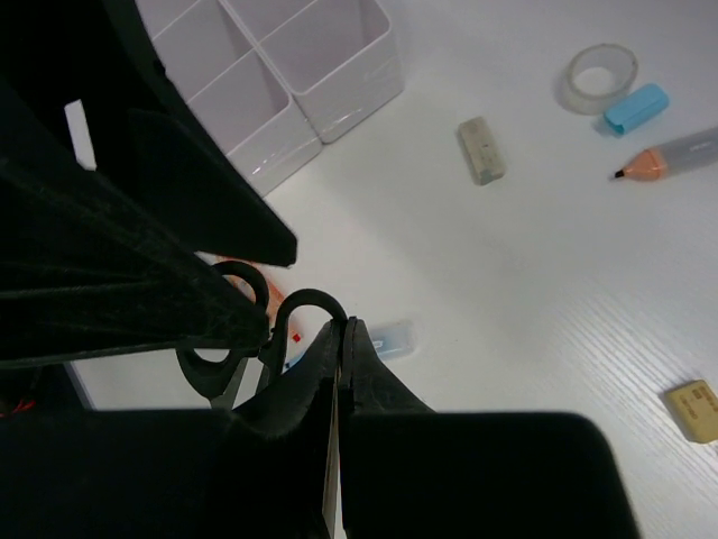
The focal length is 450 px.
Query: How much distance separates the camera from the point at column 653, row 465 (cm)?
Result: Maybe 26.9 centimeters.
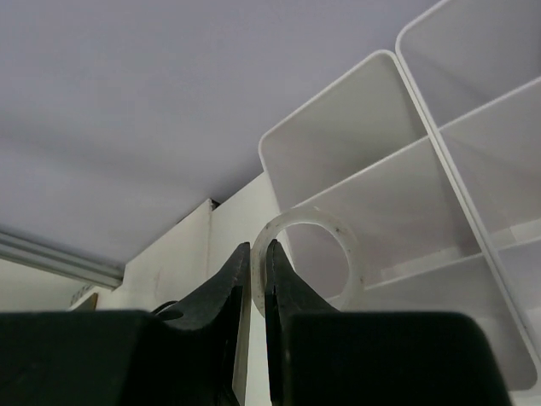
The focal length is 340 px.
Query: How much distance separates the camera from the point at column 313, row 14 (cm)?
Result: Maybe 33.1 centimeters.
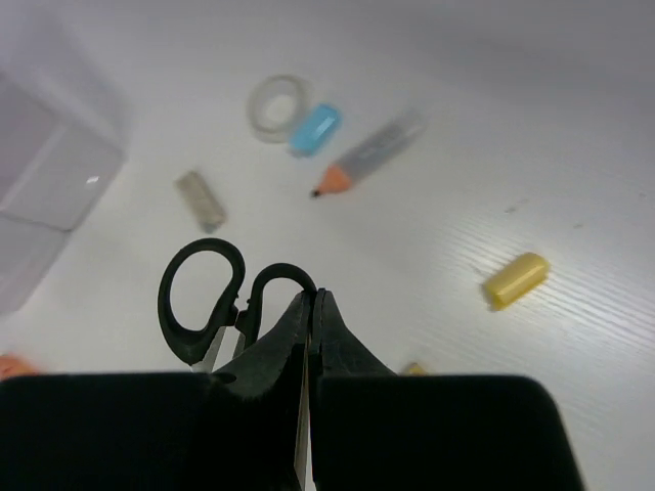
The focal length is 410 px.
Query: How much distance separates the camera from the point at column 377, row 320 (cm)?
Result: Maybe 29.6 centimeters.
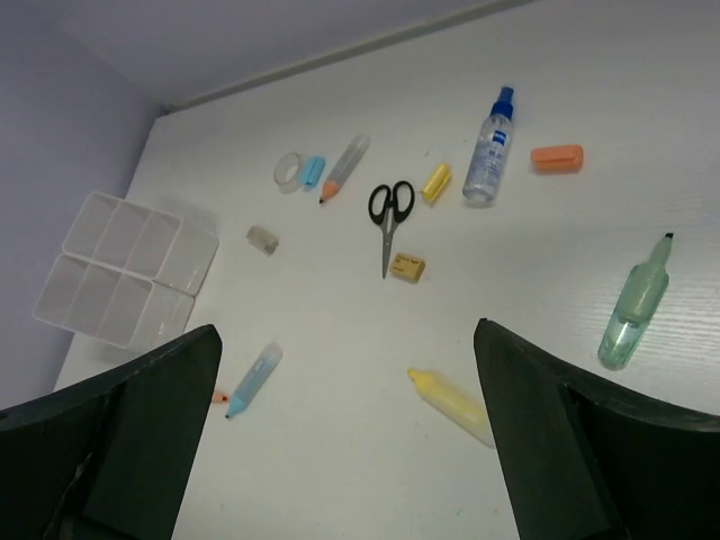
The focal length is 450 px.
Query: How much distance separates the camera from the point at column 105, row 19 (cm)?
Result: Maybe 73.4 centimeters.
